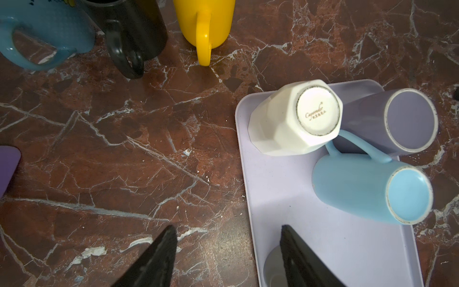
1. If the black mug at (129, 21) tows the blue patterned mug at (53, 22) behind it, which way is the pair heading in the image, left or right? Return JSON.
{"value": "right"}
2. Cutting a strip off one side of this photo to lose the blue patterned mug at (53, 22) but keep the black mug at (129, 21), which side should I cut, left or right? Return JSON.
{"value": "left"}
